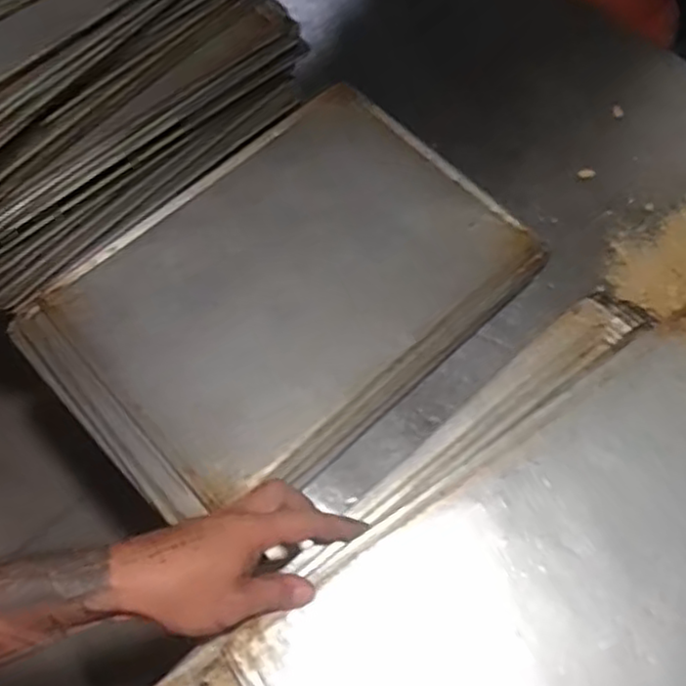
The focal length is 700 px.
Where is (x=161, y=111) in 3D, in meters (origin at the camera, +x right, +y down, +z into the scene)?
(-0.196, -0.250, 0.754)

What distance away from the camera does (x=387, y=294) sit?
75.1cm

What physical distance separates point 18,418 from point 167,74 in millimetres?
1238

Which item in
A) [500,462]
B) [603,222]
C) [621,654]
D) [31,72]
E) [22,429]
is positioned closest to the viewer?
[621,654]

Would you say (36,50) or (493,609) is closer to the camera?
(493,609)

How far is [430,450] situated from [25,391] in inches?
57.61

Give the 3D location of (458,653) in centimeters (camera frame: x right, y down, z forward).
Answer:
(7.9, 21.2, 47.6)

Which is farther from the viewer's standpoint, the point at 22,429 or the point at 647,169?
the point at 22,429

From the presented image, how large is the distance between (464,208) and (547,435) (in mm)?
334

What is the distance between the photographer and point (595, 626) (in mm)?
472

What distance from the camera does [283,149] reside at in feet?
2.685

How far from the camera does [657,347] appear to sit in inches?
21.91

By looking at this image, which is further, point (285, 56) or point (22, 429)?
point (22, 429)

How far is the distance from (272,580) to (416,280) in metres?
0.385

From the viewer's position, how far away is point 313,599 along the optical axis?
49.1 centimetres

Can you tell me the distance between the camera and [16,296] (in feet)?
2.541

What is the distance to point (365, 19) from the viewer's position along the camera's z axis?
1010 millimetres

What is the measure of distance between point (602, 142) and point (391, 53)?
344mm

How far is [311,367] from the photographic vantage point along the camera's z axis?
2.351ft

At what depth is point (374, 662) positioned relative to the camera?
0.478 meters

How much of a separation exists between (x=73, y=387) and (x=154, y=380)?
0.290 feet

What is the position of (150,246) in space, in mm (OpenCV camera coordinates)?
(-213, -106, 767)

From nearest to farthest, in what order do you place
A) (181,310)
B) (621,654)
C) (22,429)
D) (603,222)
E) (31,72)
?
1. (621,654)
2. (31,72)
3. (181,310)
4. (603,222)
5. (22,429)
